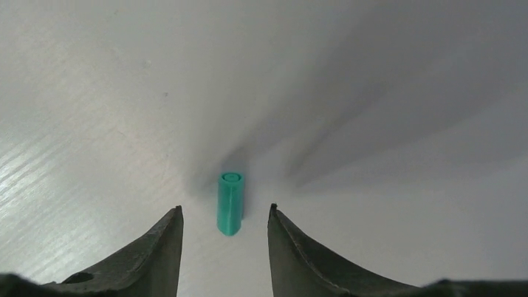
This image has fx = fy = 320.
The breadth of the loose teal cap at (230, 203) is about 1.3 cm.
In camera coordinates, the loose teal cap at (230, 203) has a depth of 15.6 cm.
